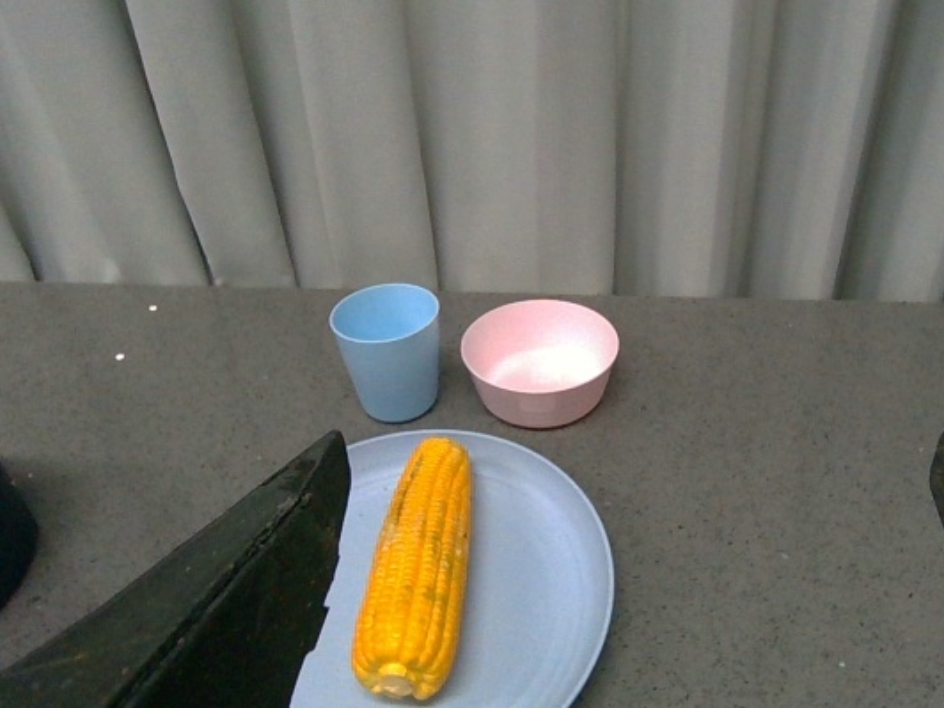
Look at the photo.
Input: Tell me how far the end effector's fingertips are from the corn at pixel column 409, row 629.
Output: about 27.5 centimetres
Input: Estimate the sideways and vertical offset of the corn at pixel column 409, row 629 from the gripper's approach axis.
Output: 8.2 centimetres to the left, 22.9 centimetres down
